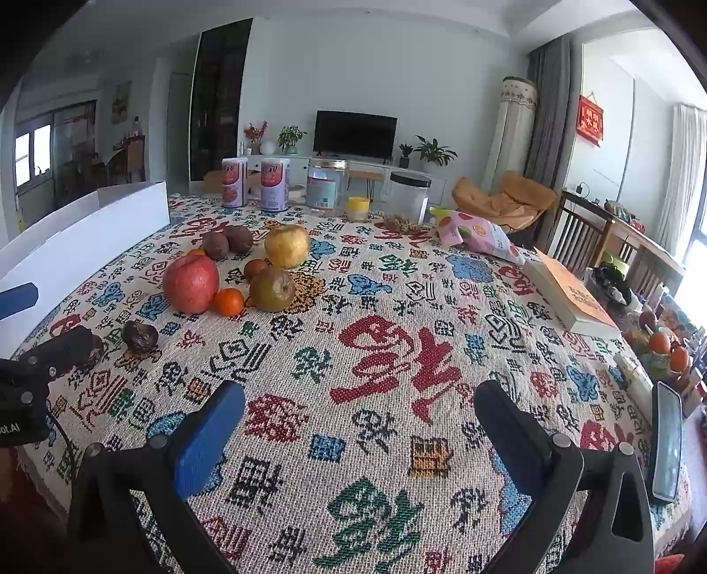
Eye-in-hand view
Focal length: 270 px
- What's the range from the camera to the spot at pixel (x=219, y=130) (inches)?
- Approximately 98.3in.
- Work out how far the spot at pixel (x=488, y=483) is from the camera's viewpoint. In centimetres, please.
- Approximately 14.9cm.
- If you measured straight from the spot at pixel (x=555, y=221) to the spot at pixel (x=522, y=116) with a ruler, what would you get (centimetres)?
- Approximately 110.6cm.
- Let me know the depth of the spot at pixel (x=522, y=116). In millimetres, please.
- Approximately 1793mm.
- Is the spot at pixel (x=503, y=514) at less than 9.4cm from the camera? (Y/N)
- N.
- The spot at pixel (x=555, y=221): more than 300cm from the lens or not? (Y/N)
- N.
